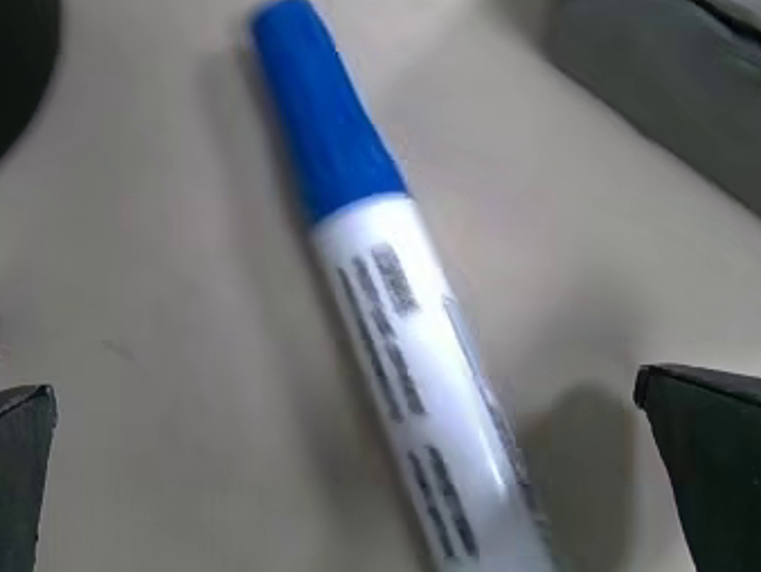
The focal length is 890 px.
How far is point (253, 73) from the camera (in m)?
0.124
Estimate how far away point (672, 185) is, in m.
0.114
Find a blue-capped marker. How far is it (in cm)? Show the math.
Position in the image: (426, 444)
Opposite edges: (386, 436), (491, 394)
Size in the image = √((491 − 386)² + (436 − 394)²) = 113 px
True size ≈ 1.3 cm
Depth = focal length × true size / size in the image = 890 × 1.3 / 113 = 10.2 cm
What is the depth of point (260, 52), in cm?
12.1
